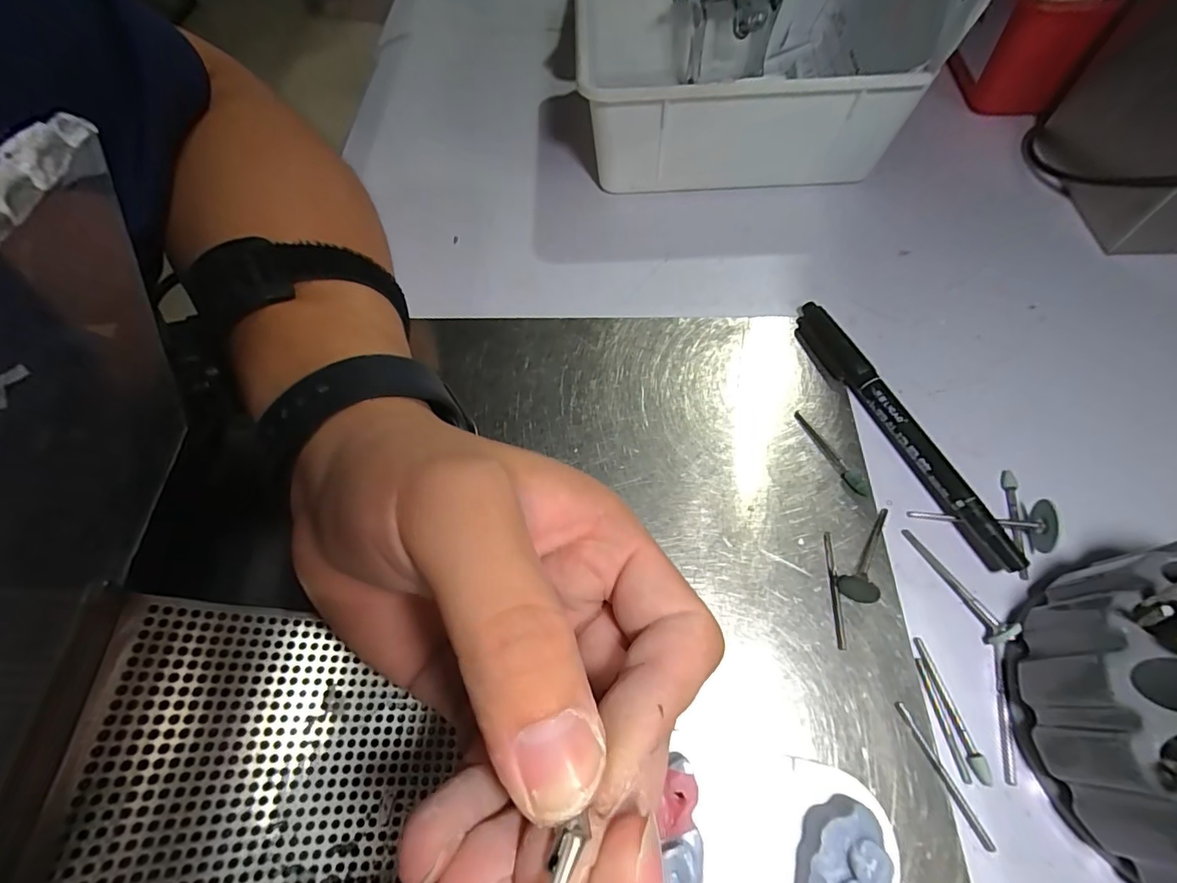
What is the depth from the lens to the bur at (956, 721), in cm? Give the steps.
Edges: (916, 637), (988, 786)
True size parallel to the image plane: about 5.6 cm
Size in pixels = sqrt((988 - 916)^2 + (786 - 637)^2) = 165 px
Focal length: about 500 px
Depth = focal length * true size / size in pixels = 500 * 5.6 / 165 = 17.0 cm
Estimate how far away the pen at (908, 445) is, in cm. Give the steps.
Edges: (799, 311), (1019, 571)
True size parallel to the image plane: about 14.5 cm
Size in pixels = sqrt((1019 - 799)^2 + (571 - 311)^2) = 341 px
Depth = focal length * true size / size in pixels = 500 * 14.5 / 341 = 21.3 cm
